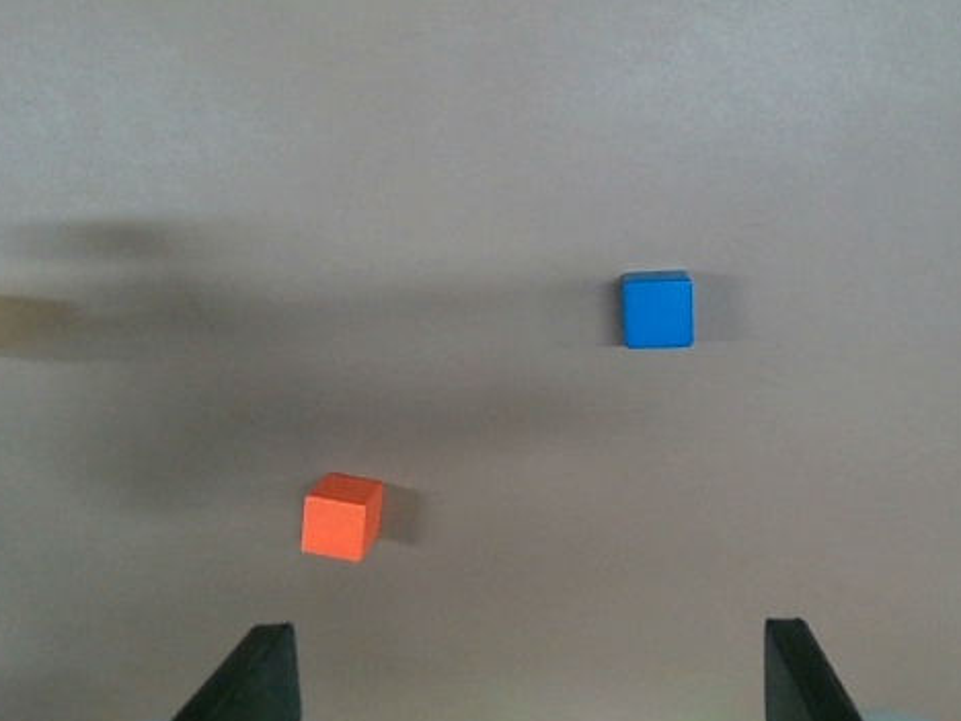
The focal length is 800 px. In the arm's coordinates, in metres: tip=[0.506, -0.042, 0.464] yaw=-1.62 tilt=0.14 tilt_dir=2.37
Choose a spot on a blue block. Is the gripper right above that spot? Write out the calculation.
Blue block: at (658, 298)
Where the gripper would land: (620, 289)
Error right in the image ~ 0.029 m
Error up in the image ~ 0.000 m
Image right, in the arm's axes = (cos(yaw), sin(yaw)) = (cos(-1.62), sin(-1.62)) = (-0.049, -0.999)
Image up, in the arm's axes = (-sin(yaw), cos(yaw)) = (0.999, -0.049)
Move = error right * image right + error up * image up = 0.029 * (-0.049, -0.999) + 0.000 * (0.999, -0.049) = (-0.001, -0.029) m
Goal = tip + move = (0.506, -0.042) + (-0.001, -0.029) = (0.505, -0.071) m
Length of the move = sqrt((-0.001)**2 + (-0.029)**2) = 0.029 m
Lined up (within 0.02 m)? 0.029 >= 0.02, so no
